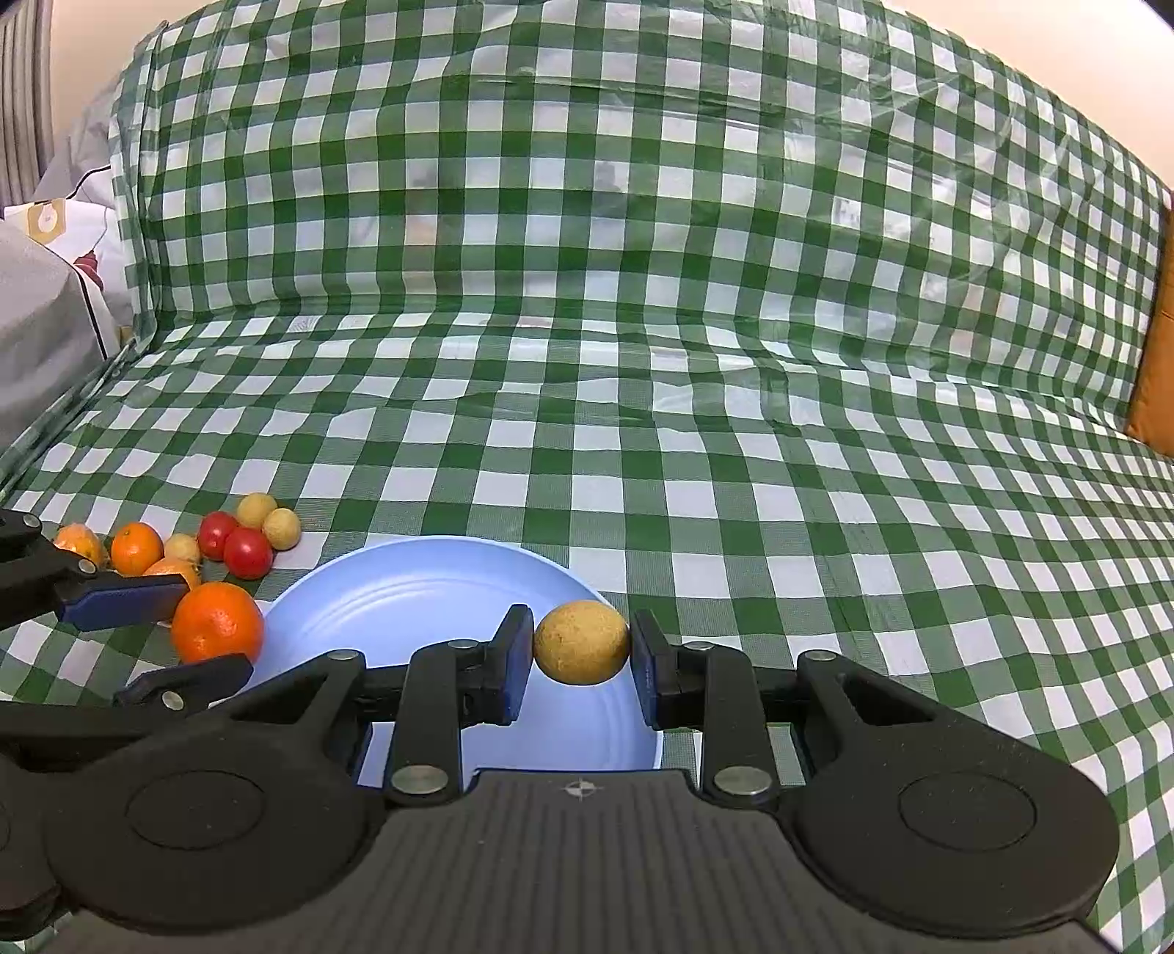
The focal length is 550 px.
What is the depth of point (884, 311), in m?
0.53
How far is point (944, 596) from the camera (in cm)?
30.9
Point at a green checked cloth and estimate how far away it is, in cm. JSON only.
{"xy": [760, 316], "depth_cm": 55.2}
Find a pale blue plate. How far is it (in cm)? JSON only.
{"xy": [393, 597], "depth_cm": 28.2}
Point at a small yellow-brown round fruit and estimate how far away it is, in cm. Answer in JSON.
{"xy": [580, 641], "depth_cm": 13.2}
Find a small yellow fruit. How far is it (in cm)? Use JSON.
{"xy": [254, 508], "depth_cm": 31.3}
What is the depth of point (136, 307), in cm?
44.8
